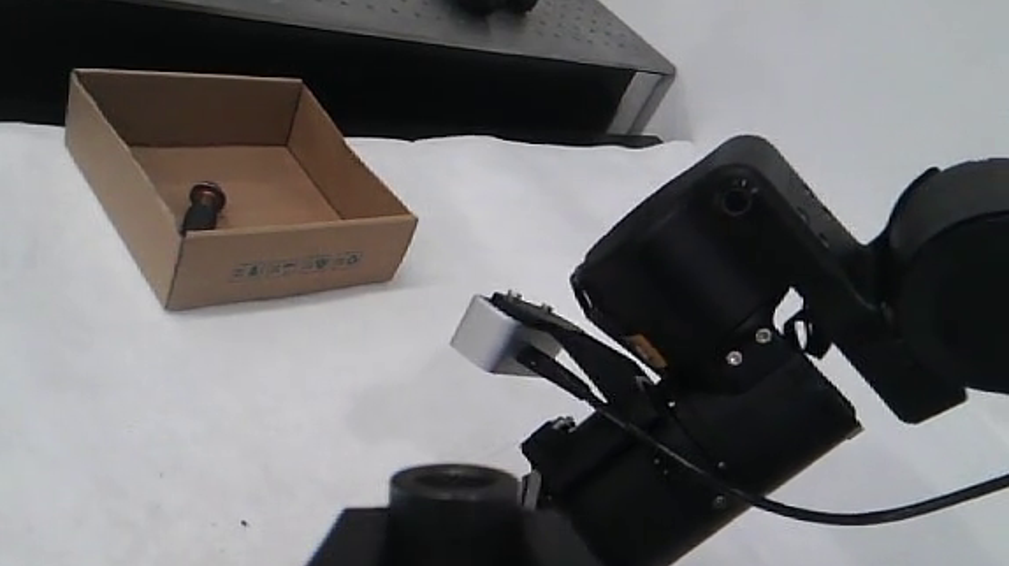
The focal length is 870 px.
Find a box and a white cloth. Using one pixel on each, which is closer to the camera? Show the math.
Box: pixel (299, 225), depth ≈ 45.8 cm
White cloth: pixel (88, 442), depth ≈ 36.9 cm
Depths: 36.9 < 45.8
Closer to the camera: white cloth
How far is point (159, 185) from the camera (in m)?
0.515
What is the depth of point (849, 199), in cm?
78.8
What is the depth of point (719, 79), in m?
0.878
